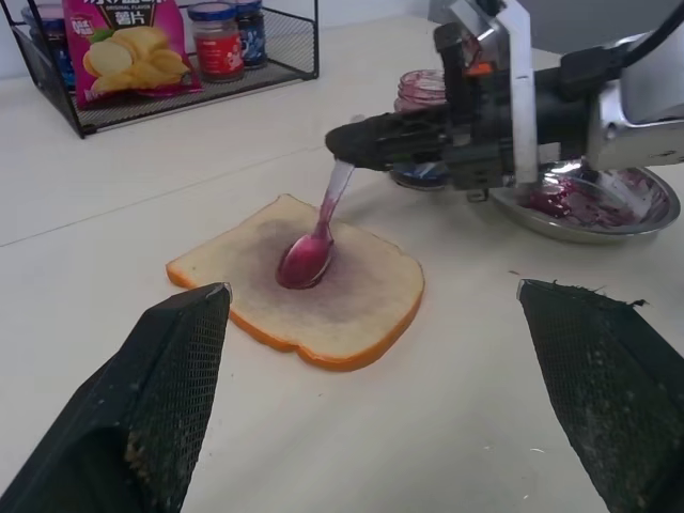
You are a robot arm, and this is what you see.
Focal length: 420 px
What's the depth to the spot at pixel [588, 364] in cm? Answer in a sentence.
Answer: The spot at pixel [588, 364] sits about 7.6 cm away.
Say the depth of the spot at pixel [323, 68]. In cm, please. Tell me briefly.
Answer: Approximately 58.4 cm.
Determine the distance from the spot at pixel [323, 68] to the open jar @ [419, 90]. In cm, please. Answer in a sentence.
Answer: My estimate is 31.9 cm.
how far away is the slim spoon @ [323, 219] from the camera in this shot
In cm, please. Tell me briefly.
Answer: Approximately 26.9 cm.
Please report the distance between the lens and the spot at pixel [679, 361]. In cm, please. Tell me briefly.
Answer: Roughly 6.3 cm from the viewpoint.
